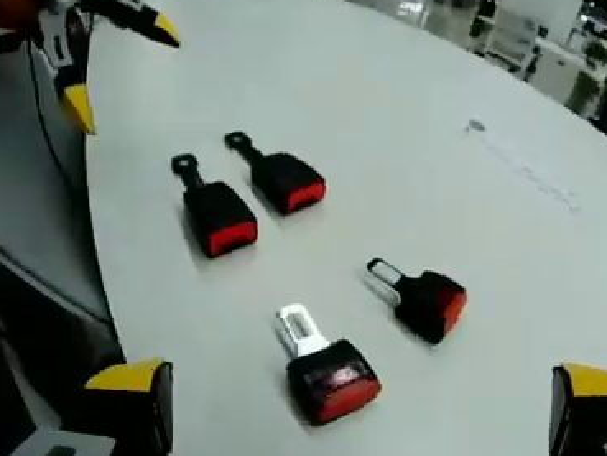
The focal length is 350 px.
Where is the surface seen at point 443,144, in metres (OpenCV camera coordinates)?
(0.221, -0.133, 0.512)

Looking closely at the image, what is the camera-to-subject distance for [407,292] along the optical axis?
28.4 centimetres

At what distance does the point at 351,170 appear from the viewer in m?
0.419

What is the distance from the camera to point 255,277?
295 millimetres

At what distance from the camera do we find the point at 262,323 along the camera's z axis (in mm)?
267

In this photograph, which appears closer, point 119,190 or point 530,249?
point 119,190

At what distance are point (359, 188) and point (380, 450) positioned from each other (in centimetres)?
28.0

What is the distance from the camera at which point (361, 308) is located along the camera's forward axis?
0.290 m

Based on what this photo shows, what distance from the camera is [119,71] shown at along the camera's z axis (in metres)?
0.508

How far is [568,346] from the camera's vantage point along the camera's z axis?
0.917 feet

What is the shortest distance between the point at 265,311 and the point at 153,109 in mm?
338

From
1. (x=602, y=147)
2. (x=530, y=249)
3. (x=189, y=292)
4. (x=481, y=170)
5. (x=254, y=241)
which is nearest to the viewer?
(x=189, y=292)

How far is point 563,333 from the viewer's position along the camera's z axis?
0.291 m

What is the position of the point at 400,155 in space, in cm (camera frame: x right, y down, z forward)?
(13.4, -10.0, 46.3)

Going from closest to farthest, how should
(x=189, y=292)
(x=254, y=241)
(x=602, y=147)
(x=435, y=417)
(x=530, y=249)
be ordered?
(x=435, y=417), (x=189, y=292), (x=254, y=241), (x=530, y=249), (x=602, y=147)

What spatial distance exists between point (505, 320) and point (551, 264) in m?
0.139

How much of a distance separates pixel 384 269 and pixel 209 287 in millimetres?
155

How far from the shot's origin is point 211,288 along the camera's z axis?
0.917 feet

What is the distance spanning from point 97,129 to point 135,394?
41.8 centimetres

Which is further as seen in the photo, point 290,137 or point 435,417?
point 290,137

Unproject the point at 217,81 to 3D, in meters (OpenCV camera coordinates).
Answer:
(-0.146, -0.235, 0.525)

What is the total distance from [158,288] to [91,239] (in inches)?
3.81

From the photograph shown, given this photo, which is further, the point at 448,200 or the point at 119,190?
the point at 448,200
